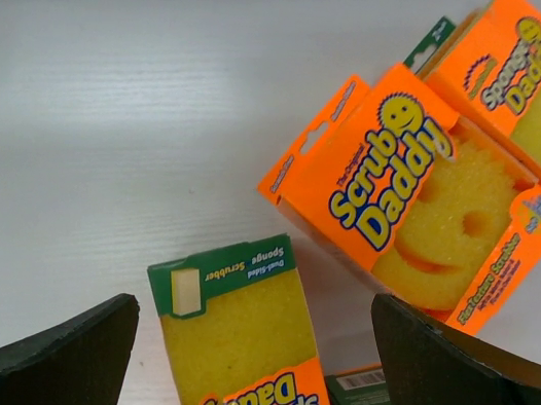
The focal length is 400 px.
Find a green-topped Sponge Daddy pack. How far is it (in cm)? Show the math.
Location: (247, 391)
Endpoints: (177, 392), (318, 356)
Size in the image = √((318 − 177)² + (392 − 356)²) = 146 px
Actual size ≈ 6.9 cm
Depth = focal length × actual size ÷ size in the image = 400 × 6.9 ÷ 146 = 18.9 cm
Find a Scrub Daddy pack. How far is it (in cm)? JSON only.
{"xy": [417, 206], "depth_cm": 22.6}
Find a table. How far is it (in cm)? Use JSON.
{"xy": [88, 123], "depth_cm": 25.8}
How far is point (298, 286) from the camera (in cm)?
19.4
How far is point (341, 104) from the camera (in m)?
0.263
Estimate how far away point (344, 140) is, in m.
0.223
